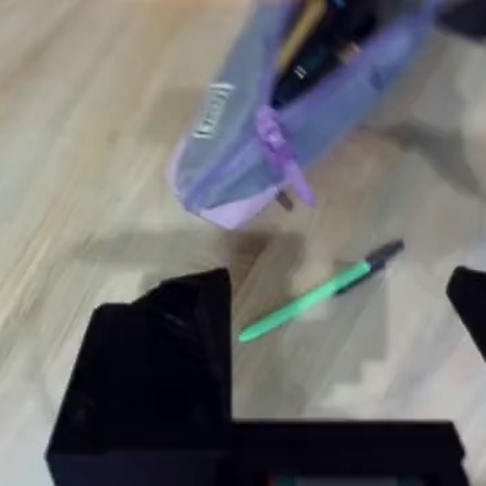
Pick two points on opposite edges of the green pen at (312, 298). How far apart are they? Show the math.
True span ≈ 14.6 cm
Opposite edges: (242, 341), (403, 244)
Apparent span = √((403 − 242)² + (341 − 244)²) = 188 px
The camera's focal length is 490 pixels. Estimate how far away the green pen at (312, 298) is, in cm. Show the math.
Distance from the camera = focal length × true span / apparent span = 490 × 14.6 / 188 = 38.1 cm
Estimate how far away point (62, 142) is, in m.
0.382
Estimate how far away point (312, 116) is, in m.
0.298
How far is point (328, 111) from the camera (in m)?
0.302
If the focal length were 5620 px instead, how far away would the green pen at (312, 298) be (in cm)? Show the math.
Distance from the camera = focal length × true span / apparent span = 5620 × 14.6 / 188 = 436.4 cm
